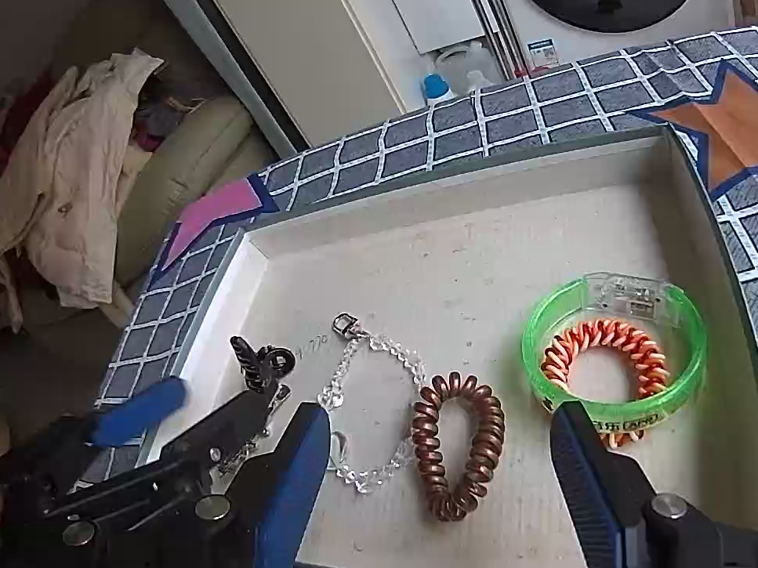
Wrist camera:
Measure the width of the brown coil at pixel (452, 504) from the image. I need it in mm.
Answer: Best guess: 35 mm.
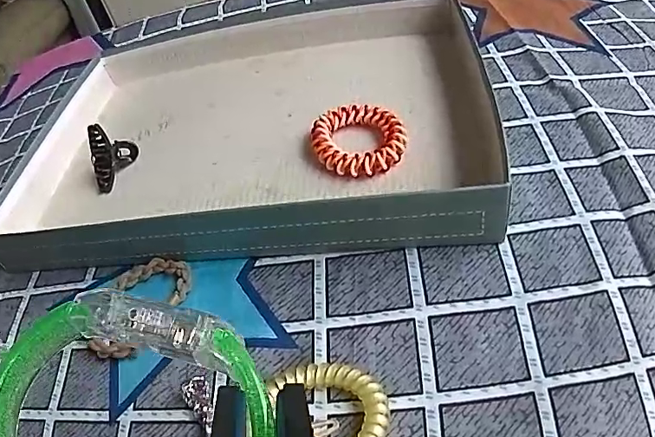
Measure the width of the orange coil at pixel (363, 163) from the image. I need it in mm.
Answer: Best guess: 51 mm.
